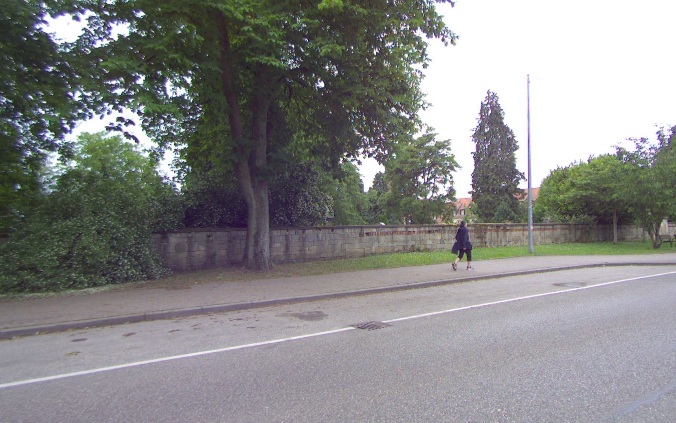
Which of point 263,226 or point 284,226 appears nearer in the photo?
point 263,226

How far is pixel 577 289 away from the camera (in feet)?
29.7

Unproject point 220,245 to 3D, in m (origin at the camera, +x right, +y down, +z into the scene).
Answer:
(-4.16, 1.17, 14.09)

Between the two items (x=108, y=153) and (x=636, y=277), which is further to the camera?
(x=108, y=153)

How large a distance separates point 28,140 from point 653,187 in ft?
91.8

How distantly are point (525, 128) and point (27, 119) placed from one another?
1905cm

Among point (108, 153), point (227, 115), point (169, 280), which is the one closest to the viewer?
point (169, 280)

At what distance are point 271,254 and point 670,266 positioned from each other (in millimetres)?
13644

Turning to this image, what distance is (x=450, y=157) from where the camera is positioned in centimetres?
5523

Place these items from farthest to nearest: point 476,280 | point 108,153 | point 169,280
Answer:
point 108,153, point 476,280, point 169,280

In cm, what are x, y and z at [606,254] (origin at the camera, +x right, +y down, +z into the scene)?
(1150, 174, 1730)

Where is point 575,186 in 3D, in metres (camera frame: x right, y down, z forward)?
(15.16, -1.51, 25.79)

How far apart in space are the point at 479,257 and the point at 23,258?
14.5m

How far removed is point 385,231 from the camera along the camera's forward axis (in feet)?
59.6

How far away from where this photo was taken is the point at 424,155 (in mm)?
54514

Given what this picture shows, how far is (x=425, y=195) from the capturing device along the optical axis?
52.4 metres

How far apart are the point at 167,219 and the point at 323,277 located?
6021 millimetres

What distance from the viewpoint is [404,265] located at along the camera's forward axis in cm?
1342

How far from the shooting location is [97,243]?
9.49 meters

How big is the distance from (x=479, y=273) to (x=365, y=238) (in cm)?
626

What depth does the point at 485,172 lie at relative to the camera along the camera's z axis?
56468mm

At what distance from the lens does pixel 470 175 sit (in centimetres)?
5761

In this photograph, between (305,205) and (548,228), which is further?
(548,228)
